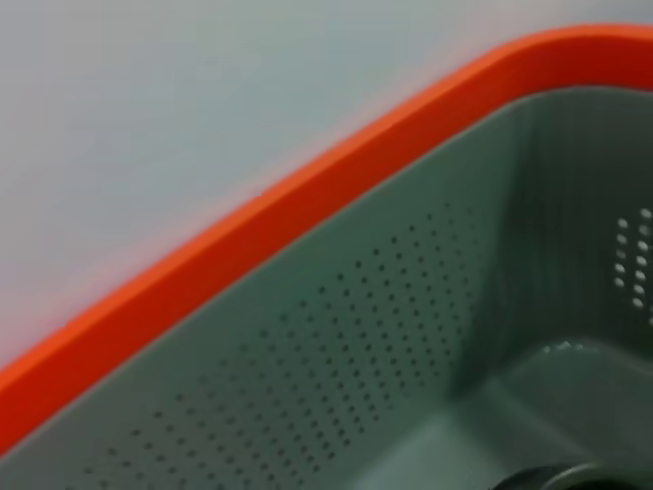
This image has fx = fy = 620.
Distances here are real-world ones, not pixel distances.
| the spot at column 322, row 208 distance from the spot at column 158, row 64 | 8.3 centimeters |
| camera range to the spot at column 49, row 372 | 21.1 centimeters |
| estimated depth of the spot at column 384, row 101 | 25.2 centimeters |
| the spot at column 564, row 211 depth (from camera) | 30.8 centimeters |
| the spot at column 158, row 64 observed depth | 19.8 centimeters |
